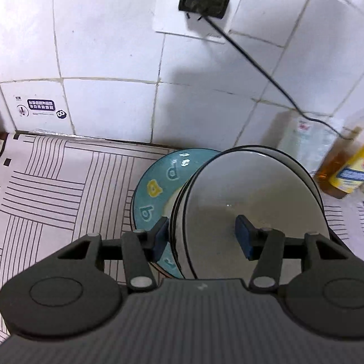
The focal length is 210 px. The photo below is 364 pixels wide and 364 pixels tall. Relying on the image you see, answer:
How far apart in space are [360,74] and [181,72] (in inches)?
11.30

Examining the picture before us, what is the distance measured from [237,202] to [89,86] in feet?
0.90

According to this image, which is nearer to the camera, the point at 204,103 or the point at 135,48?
the point at 135,48

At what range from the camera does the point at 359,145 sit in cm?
29.4

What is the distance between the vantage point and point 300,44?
19.8 cm

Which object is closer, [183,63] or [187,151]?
[183,63]

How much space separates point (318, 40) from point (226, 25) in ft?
0.42

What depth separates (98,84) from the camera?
0.27 metres

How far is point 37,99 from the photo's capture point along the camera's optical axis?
284 mm

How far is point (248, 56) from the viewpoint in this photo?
229 mm

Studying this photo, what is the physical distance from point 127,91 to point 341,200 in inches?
19.88

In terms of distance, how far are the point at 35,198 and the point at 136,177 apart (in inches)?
7.05

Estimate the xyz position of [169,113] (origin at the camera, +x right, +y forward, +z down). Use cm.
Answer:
(-2.1, 32.5, -11.0)

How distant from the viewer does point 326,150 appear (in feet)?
1.04

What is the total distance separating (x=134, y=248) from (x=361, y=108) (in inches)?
16.76

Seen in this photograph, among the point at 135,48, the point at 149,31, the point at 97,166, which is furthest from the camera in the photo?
the point at 97,166

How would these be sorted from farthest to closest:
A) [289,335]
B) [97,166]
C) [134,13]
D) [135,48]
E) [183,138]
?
1. [183,138]
2. [97,166]
3. [135,48]
4. [134,13]
5. [289,335]

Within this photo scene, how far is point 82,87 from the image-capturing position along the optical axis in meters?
0.28

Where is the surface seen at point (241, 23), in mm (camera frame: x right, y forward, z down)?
(66, 190, -188)

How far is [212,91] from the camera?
0.29 metres

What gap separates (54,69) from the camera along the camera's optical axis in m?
0.24

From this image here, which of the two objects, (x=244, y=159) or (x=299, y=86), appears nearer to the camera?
(x=244, y=159)

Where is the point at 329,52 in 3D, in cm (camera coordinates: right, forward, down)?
(19.9, 19.4, -18.0)
